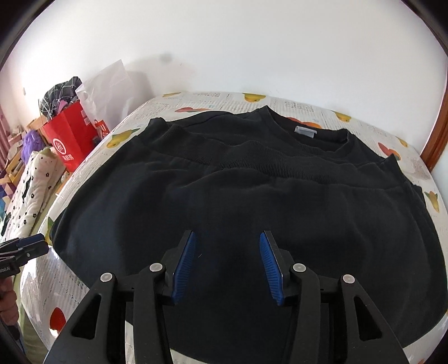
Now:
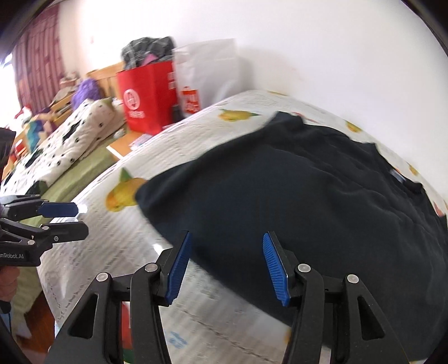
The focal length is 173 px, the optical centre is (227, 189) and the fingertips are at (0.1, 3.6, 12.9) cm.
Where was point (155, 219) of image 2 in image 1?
[68, 260]
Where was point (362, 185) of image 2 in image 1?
[224, 165]
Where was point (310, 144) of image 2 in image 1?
[164, 145]
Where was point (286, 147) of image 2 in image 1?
[142, 158]
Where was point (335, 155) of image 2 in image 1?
[198, 142]
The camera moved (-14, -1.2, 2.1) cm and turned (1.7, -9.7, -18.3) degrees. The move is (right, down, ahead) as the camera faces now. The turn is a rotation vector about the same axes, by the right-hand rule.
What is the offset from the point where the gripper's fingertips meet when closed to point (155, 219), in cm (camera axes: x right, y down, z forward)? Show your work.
Same point in image 1: (68, 260)
Lens distortion: too large to triangulate
Depth by eye ≈ 14.6 cm
Right of the camera ≈ -6.6 cm
Down from the camera ≈ 2.7 cm
Offset = (right, down, depth) − fingertips = (-6.6, 2.7, 14.6) − (0.1, 3.6, 12.9) = (-6.7, -0.9, 1.7) cm
Would the fingertips close on that exact spot? no
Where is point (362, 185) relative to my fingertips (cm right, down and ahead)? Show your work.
Same point in image 1: (224, 165)
Lens distortion: too large to triangulate
Depth by eye ≈ 18.4 cm
Right of the camera ≈ 18.5 cm
Down from the camera ≈ -0.6 cm
Offset = (right, down, depth) − fingertips = (18.5, -0.6, 18.4) − (0.1, 3.6, 12.9) = (18.4, -4.2, 5.5) cm
Would the fingertips close on that exact spot? no
